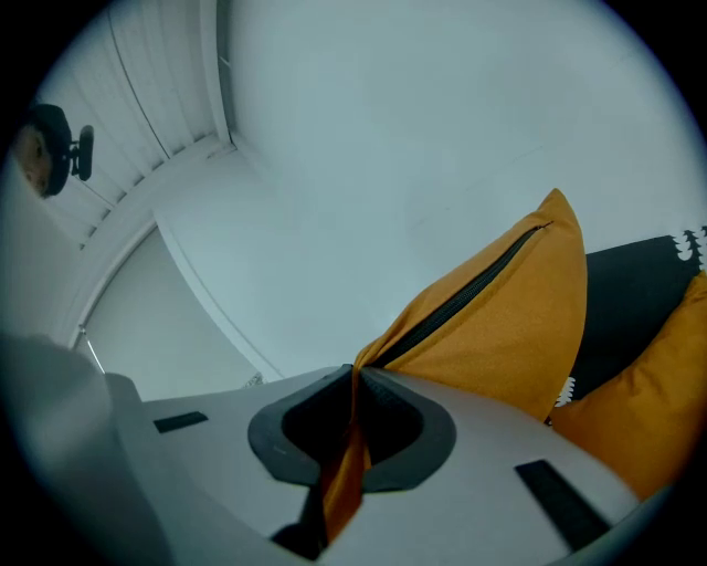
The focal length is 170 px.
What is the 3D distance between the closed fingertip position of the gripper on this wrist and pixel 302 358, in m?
1.280

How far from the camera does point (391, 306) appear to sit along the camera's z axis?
3.807 feet

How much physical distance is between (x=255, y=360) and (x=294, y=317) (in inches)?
17.79

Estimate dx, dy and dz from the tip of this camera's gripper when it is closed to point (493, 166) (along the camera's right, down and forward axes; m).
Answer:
(0.350, -0.348, 0.186)

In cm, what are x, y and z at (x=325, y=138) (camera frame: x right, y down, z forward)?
(-13.5, -64.6, 59.6)

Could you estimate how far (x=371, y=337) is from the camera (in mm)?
1386

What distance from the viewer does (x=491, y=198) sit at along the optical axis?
1.151 ft

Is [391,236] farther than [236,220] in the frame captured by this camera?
No

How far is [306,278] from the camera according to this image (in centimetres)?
125.9

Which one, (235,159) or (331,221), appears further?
(235,159)

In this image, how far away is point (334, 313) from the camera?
1.303 metres

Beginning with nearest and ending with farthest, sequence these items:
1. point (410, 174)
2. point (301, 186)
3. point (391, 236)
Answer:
point (410, 174), point (391, 236), point (301, 186)

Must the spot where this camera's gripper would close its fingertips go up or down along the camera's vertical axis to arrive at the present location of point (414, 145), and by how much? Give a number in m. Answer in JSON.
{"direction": "up", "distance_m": 0.471}

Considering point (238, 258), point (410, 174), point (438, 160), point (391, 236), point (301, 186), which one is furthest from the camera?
point (238, 258)

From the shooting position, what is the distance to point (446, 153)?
0.356 metres

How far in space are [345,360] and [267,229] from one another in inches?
48.97

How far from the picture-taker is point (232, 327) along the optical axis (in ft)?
3.467

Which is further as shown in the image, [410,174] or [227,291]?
[227,291]

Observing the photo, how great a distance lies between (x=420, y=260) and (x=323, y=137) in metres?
0.707

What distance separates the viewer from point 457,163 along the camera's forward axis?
35.5 cm

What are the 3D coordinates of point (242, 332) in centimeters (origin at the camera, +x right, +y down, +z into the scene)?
(-84.2, 35.7, 107.7)

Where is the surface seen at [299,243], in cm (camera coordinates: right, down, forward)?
(-44.4, -32.2, 126.8)

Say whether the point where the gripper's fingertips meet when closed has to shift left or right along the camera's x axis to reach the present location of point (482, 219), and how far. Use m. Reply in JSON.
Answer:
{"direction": "right", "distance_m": 0.382}

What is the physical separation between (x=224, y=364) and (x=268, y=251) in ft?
3.198

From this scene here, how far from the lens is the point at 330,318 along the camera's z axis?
129.3 cm

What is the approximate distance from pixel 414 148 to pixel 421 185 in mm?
118

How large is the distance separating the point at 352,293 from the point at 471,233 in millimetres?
999
